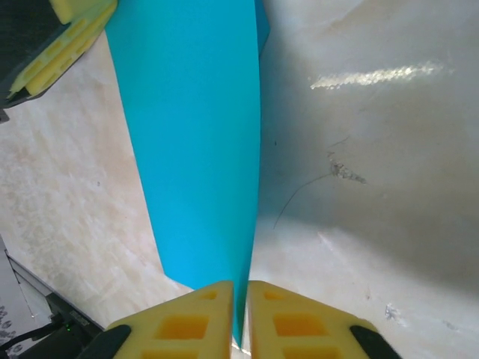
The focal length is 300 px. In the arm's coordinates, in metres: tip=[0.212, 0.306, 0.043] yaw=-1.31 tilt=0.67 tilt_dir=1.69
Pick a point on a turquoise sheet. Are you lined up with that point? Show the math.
Turquoise sheet: pixel (185, 55)
Going straight down, the gripper lands at: (294, 245)
Gap right in the image ~ -0.052 m
Gap up in the image ~ 0.073 m
Image right, in the arm's axes = (cos(yaw), sin(yaw)) = (cos(-1.31), sin(-1.31)) = (0.258, -0.966)
Image up, in the arm's axes = (-sin(yaw), cos(yaw)) = (0.966, 0.258)
Move = gap right * image right + gap up * image up = -0.052 * (0.258, -0.966) + 0.073 * (0.966, 0.258) = (0.057, 0.069) m
Target = tip + move = (0.212, 0.306) + (0.057, 0.069) = (0.269, 0.375) m
Distance to move = sqrt(0.057**2 + 0.069**2) = 0.089 m
Lined up (within 0.02 m)? 0.089 >= 0.02, so no
